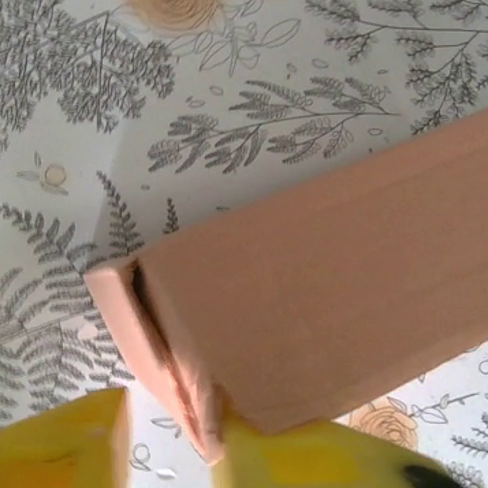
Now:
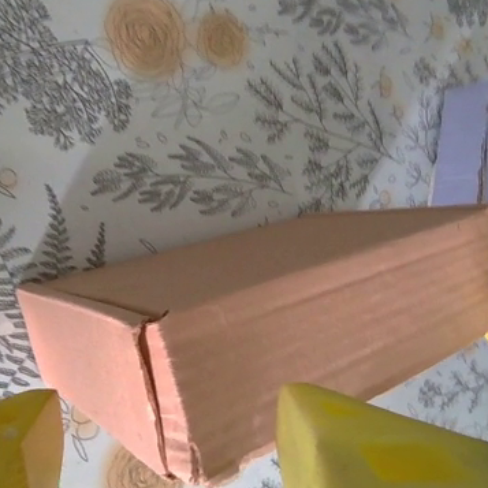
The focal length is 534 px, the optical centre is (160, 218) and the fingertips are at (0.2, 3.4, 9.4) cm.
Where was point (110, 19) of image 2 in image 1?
out of view
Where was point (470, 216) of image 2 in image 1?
out of view
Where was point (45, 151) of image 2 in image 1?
[88, 137]
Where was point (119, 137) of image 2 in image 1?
[167, 103]
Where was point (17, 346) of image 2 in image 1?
[104, 349]
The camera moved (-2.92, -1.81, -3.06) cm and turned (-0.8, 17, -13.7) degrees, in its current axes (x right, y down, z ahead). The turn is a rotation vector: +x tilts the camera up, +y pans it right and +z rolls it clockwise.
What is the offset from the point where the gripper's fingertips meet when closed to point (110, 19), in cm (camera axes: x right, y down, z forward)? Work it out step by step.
In image 1: out of view, so can't triangulate
Depth by eye ~ 23.1 cm
Right of the camera = (x - centre x) * depth / focal length = (110 - 160) * 23.1 / 534 = -2.2 cm
Down from the camera = (y - centre y) * depth / focal length = (19 - 218) * 23.1 / 534 = -8.6 cm
Offset = (right, down, depth) - fingertips = (-2.2, -8.6, 23.1) - (0.2, 3.4, 9.4) = (-2.4, -12.0, 13.7) cm
If I closed now, would that point be between the fingertips? no
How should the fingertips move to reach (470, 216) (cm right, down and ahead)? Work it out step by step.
In image 1: out of view, so can't triangulate
Depth by eye ~ 18.3 cm
Right of the camera = (x - centre x) * depth / focal length = (470 - 160) * 18.3 / 534 = 10.6 cm
Down from the camera = (y - centre y) * depth / focal length = (216 - 218) * 18.3 / 534 = -0.1 cm
Offset = (right, down, depth) - fingertips = (10.6, -0.1, 18.3) - (0.2, 3.4, 9.4) = (10.4, -3.5, 8.9) cm
If I closed now, would that point be between the fingertips? no
